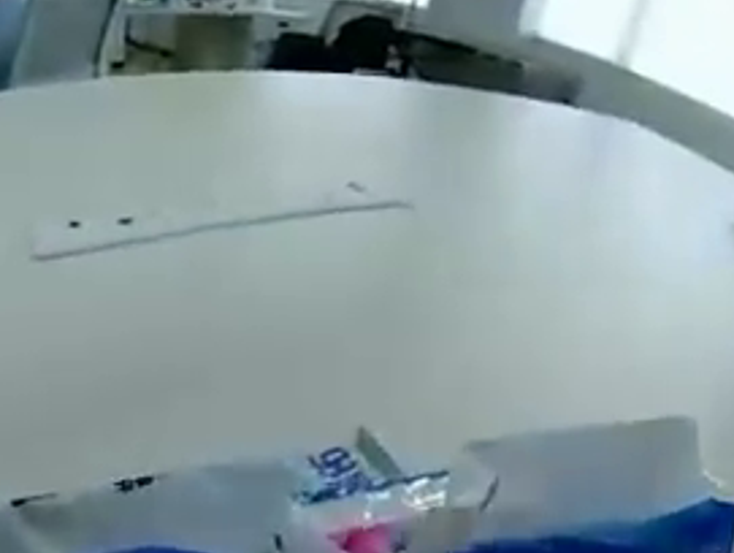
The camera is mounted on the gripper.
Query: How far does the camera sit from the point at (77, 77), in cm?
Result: 176.4
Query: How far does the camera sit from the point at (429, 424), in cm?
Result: 23.9
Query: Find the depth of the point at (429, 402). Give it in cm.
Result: 25.2
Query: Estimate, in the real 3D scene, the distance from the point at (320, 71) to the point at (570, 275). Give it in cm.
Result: 237.7
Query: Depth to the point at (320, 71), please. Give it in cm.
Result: 256.6
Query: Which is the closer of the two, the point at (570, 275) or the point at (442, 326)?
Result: point at (442, 326)
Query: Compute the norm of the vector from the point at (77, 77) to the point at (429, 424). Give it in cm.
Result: 200.3
